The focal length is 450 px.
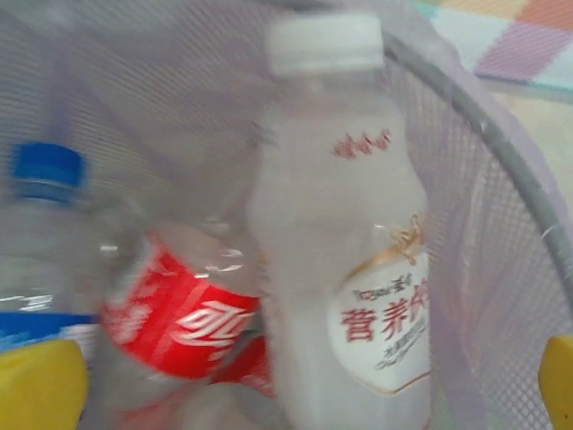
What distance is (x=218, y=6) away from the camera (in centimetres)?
17.0

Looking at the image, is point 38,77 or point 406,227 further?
point 38,77

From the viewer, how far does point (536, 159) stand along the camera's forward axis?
0.159m

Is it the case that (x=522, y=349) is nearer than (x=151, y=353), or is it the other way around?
(x=522, y=349)

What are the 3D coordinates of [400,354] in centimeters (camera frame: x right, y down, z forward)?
(4.1, 4.9, 16.1)

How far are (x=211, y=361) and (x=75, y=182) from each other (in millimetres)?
103

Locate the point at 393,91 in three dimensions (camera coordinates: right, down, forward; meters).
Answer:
(0.043, -0.050, 0.179)

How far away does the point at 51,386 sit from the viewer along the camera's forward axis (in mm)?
86

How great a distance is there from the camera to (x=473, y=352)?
0.186 metres

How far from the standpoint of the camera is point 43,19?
0.164m

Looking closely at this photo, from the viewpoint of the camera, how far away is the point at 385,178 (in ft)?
0.487

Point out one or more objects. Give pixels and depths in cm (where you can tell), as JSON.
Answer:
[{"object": "red-labelled bottle", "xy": [182, 318], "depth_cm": 19.7}, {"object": "milky white-capped bottle", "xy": [344, 283], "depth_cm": 15.2}, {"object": "blue-capped bottle", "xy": [45, 225]}]

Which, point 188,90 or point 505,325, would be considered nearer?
point 505,325

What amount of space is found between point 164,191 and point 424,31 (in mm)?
178

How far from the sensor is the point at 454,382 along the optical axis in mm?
199

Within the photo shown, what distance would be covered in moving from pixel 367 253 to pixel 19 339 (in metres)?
0.131

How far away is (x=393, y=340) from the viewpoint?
0.158 m
